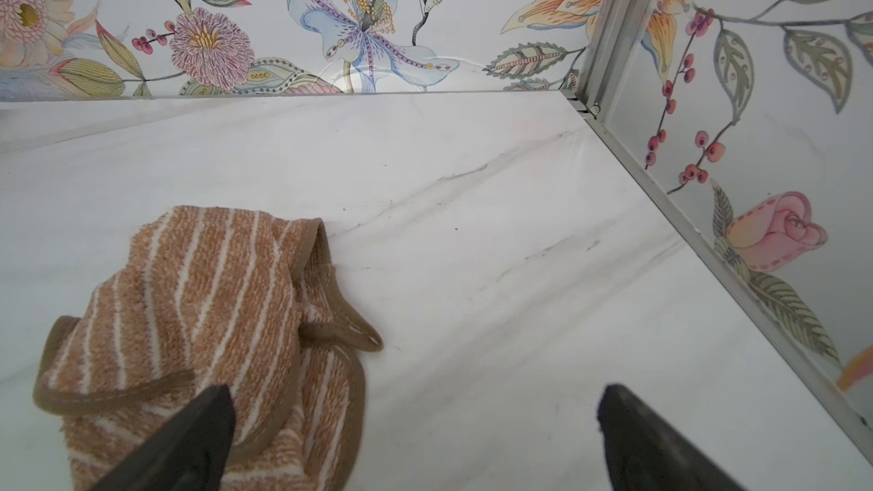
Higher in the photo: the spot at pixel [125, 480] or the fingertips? The fingertips
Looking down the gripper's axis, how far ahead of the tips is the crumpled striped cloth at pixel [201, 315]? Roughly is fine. Roughly 0.06 meters
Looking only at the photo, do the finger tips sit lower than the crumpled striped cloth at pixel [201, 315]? Yes
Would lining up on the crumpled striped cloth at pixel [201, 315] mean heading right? No
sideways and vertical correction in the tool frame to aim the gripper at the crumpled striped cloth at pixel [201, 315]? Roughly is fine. Left: 0.09 meters and down: 0.02 meters
